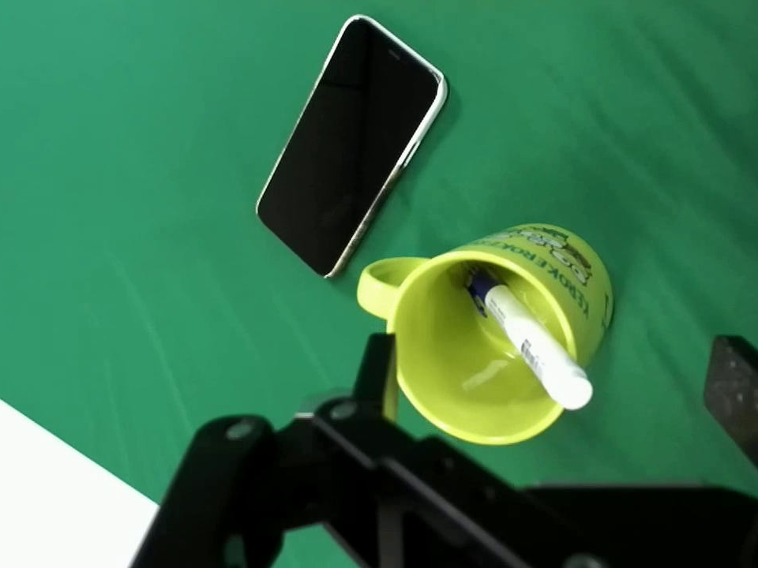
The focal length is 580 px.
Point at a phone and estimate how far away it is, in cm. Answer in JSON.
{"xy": [379, 91], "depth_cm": 33.0}
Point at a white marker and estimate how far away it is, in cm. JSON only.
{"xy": [561, 377], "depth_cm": 20.5}
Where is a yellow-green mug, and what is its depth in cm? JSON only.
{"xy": [470, 387], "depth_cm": 28.0}
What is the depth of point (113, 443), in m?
0.538
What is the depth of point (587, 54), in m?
0.285
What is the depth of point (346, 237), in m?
0.362
